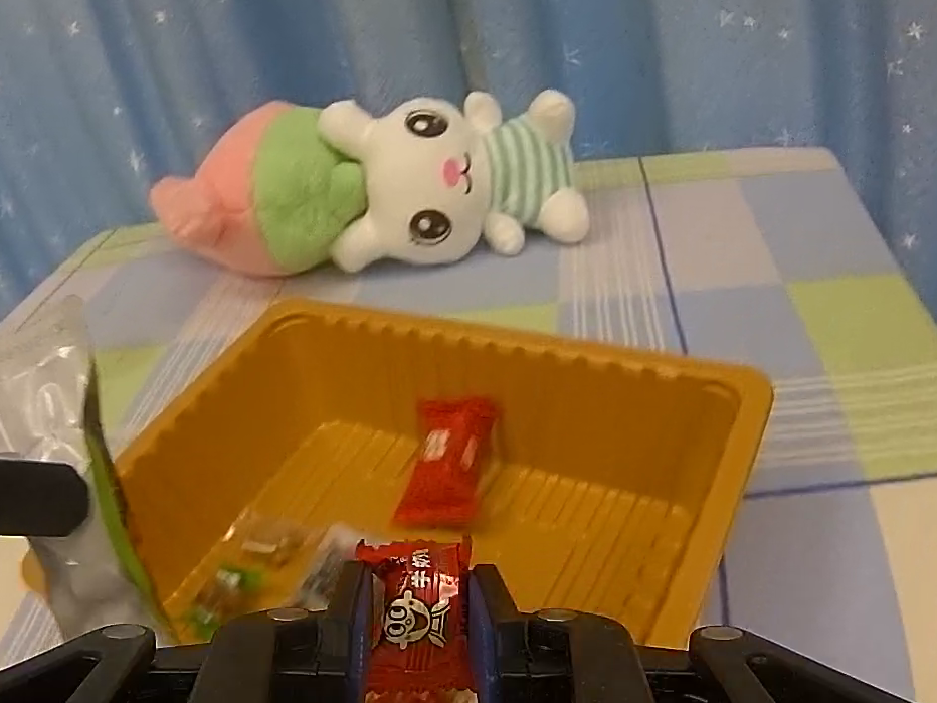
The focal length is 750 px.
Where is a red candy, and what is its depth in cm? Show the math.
Pixel: (417, 653)
Edges: (412, 542), (417, 691)
Span in pixels = sqrt((417 - 412)^2 + (691 - 542)^2) = 149 px
Actual span: about 2.9 cm
Distance = focal length * actual span / span in pixels = 750 * 2.9 / 149 = 14.6 cm
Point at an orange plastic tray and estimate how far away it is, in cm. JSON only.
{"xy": [618, 467], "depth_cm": 33.2}
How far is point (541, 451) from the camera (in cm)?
35.5
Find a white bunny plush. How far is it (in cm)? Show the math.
Pixel: (450, 176)
Edges: (447, 102), (461, 257)
Span in pixels = sqrt((461 - 447)^2 + (257 - 102)^2) = 156 px
Actual span: about 11.4 cm
Distance = focal length * actual span / span in pixels = 750 * 11.4 / 156 = 54.8 cm
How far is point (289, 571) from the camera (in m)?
0.353
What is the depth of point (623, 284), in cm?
47.7
